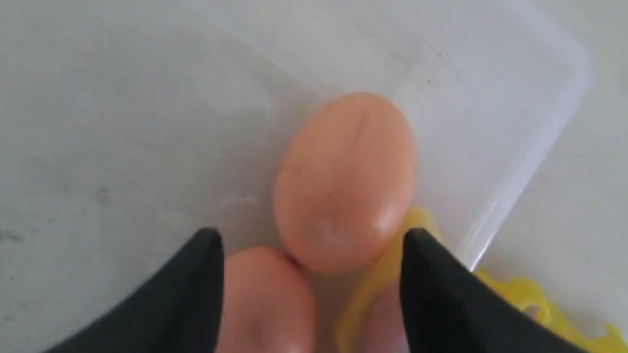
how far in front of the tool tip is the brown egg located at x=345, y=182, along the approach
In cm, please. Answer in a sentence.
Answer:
Counting only the direction the gripper points, the brown egg located at x=345, y=182 is ahead of the jaw tips by 2.7 cm.
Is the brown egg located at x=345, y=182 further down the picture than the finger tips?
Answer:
No.
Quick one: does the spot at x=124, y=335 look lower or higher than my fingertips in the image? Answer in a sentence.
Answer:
The spot at x=124, y=335 is lower in the image.
